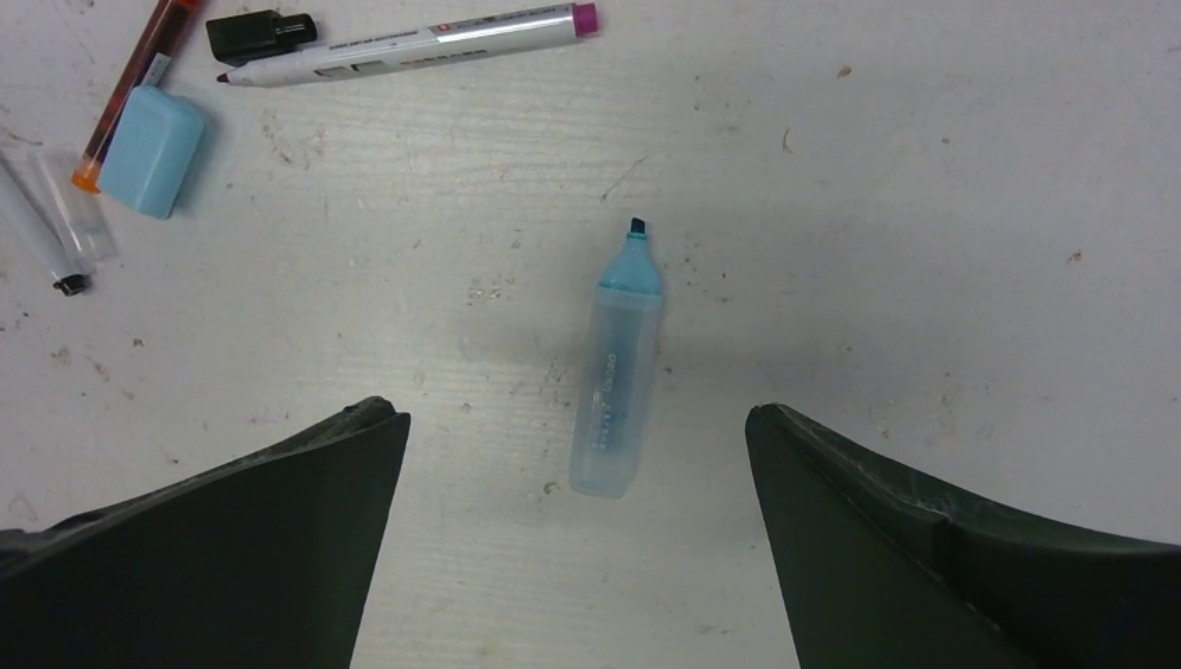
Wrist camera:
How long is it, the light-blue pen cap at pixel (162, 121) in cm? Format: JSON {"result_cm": 4.1}
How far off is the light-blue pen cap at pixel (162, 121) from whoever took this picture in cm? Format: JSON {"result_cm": 20.1}
